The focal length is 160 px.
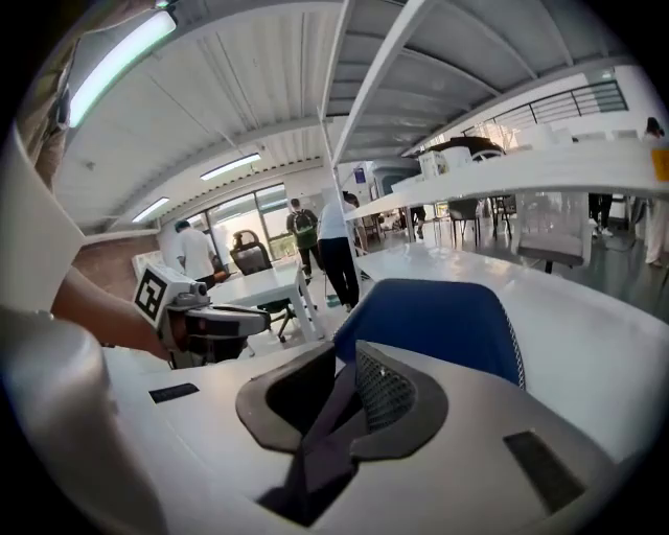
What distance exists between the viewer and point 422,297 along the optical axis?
0.979ft

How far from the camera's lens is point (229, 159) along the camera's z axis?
255.9 centimetres

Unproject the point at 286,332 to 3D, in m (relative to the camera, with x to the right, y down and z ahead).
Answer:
(-0.601, 0.732, 1.626)

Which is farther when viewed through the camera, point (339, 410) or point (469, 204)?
point (469, 204)

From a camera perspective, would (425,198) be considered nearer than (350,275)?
Yes

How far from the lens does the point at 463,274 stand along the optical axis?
64.0 cm

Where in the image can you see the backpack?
(304,226)

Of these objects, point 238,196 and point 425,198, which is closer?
point 425,198

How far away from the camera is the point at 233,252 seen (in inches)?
50.58

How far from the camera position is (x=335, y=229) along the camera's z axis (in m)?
1.527

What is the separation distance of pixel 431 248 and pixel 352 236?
24.85 inches

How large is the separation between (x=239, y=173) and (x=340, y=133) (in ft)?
9.330

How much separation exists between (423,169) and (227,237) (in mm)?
5441

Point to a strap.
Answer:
(319, 434)

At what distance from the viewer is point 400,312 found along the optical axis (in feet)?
1.052

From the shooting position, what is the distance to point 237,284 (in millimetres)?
1001

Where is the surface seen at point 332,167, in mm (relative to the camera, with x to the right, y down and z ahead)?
(-63, -766, 1097)

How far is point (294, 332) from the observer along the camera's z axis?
5.273ft

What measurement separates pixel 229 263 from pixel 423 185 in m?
5.545
